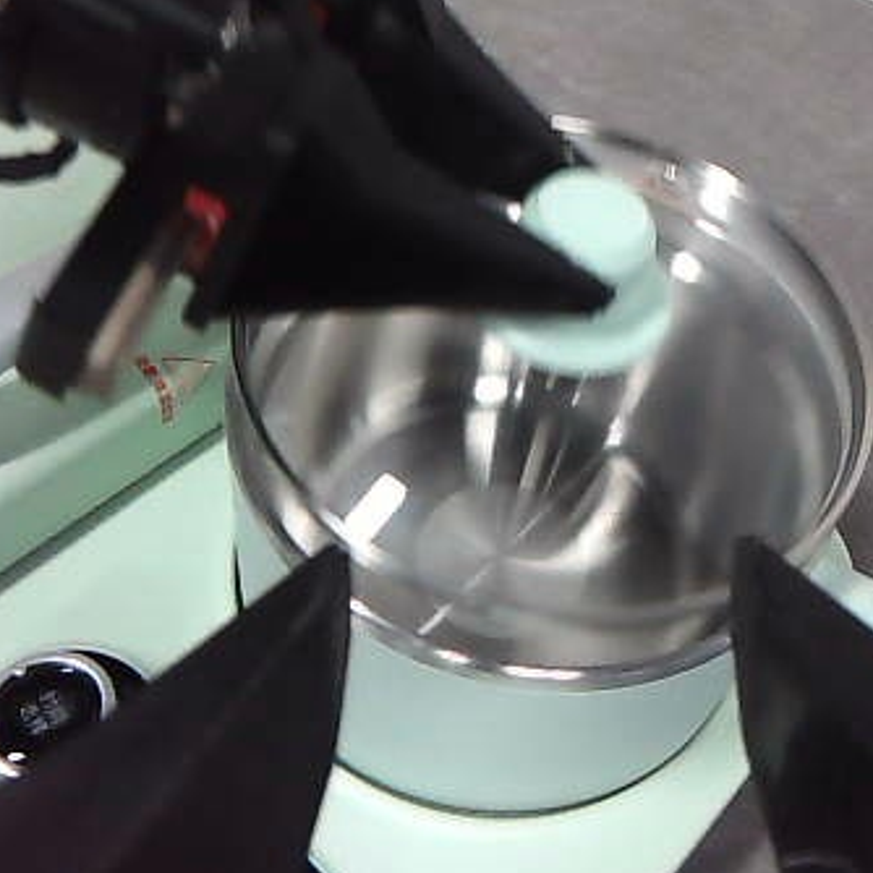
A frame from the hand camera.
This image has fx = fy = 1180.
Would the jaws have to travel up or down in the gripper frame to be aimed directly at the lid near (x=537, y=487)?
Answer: Down.
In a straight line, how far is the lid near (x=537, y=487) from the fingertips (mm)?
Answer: 234 mm.
